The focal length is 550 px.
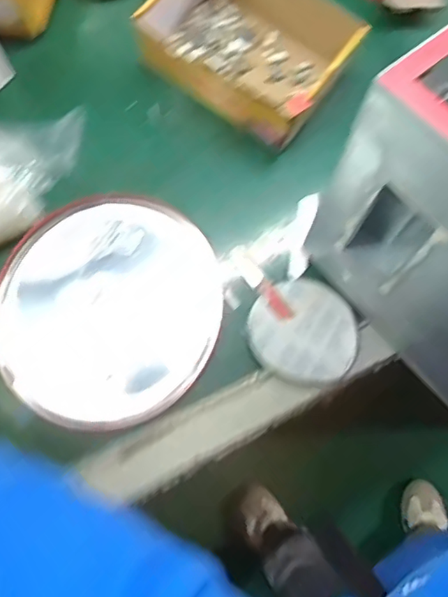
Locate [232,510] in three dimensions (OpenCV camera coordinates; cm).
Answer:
(1.5, 41.3, 122.8)

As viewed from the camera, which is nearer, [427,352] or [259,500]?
[427,352]

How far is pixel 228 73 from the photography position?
0.68 metres

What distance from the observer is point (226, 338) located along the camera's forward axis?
0.62 metres

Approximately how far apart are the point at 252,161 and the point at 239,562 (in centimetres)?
83.4

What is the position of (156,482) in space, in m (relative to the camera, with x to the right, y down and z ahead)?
(-0.065, 0.167, 0.565)

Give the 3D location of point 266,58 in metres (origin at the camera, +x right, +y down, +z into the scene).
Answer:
(0.058, -0.318, 0.679)

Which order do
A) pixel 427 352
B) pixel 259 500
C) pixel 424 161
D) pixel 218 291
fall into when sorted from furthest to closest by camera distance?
pixel 259 500
pixel 218 291
pixel 427 352
pixel 424 161

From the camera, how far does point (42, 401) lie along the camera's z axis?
58.6cm

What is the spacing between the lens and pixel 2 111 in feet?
2.23

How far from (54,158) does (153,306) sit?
0.20 meters

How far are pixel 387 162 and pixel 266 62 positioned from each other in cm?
34.9

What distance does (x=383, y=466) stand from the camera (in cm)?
123.9

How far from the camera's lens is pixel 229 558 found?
3.962ft

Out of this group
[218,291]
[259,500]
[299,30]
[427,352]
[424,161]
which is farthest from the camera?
[259,500]

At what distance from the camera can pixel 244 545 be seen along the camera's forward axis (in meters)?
1.22

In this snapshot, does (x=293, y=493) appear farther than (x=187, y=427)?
Yes

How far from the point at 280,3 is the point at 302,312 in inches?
16.26

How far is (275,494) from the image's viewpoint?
4.070ft

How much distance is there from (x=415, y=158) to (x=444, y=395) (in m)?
0.30

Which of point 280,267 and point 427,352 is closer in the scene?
point 427,352

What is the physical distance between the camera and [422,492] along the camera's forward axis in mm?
1333

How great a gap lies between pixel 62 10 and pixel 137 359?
47.4 centimetres
